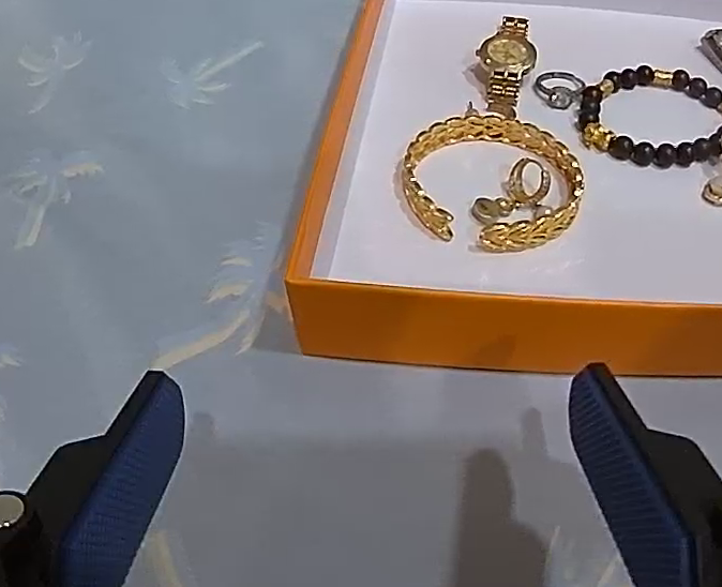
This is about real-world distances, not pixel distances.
Prompt: How far off is point (x=539, y=547) from point (x=691, y=202)?
Response: Around 12.9 cm.

Prompt: Say how far point (x=444, y=294) is from point (x=667, y=12).
Response: Around 22.3 cm.

Prompt: Report the point-to-point distance between the gold watch at (x=505, y=54) and the orange box at (x=642, y=333).
Response: Around 14.0 cm.

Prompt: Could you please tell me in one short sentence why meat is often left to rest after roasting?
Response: Resting helps the meat keep its juices when it is sliced.

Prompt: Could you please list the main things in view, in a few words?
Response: Watch, bracelets, rings, box, patterned cloth, gripper

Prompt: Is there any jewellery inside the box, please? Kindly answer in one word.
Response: Yes

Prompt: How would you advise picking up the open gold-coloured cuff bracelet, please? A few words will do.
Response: Grip gently, without bending it

Prompt: Check whether the distance from the camera to the orange box at (x=642, y=333) is below 7 cm. Write 1 for yes and 0 for no.
Response: 0

